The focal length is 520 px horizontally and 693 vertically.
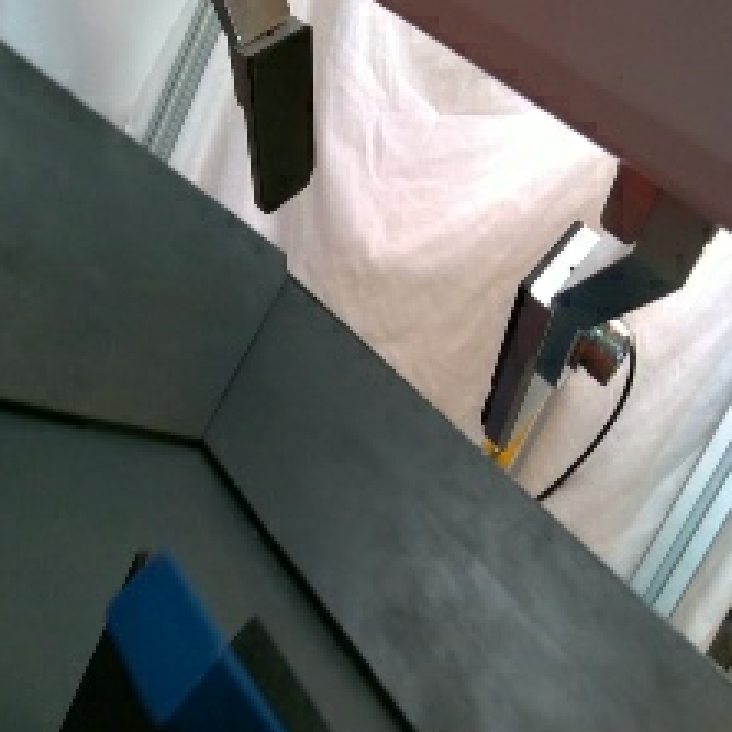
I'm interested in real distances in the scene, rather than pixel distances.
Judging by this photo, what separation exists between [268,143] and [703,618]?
20.74 inches

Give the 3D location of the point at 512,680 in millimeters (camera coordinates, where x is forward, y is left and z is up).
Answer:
(386, -111, -179)

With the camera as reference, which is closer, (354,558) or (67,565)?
(67,565)

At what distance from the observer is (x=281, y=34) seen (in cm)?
12.7

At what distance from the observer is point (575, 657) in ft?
1.307

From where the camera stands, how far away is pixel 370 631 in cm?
40.0

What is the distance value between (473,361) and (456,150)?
220 mm

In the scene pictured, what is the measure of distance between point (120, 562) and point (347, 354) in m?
0.315

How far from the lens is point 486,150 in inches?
26.82

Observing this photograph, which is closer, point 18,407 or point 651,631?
point 18,407

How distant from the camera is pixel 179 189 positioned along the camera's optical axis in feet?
1.710

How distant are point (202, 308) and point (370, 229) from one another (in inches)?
10.95

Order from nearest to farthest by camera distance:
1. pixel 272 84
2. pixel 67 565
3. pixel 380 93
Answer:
pixel 272 84 → pixel 67 565 → pixel 380 93

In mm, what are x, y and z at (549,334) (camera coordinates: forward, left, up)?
(116, -40, 5)

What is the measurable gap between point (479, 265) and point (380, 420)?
0.730 feet

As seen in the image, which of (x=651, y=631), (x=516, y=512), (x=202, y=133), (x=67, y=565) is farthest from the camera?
(x=202, y=133)

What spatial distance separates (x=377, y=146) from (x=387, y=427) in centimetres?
35.8

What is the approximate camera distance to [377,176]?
0.734 metres

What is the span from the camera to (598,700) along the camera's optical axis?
1.250 ft

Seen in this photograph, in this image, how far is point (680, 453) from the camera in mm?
516

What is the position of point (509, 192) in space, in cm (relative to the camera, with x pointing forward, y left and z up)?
(65.5, -17.8, 16.2)

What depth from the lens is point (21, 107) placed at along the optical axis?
1.273 ft

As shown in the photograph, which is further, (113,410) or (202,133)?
(202,133)
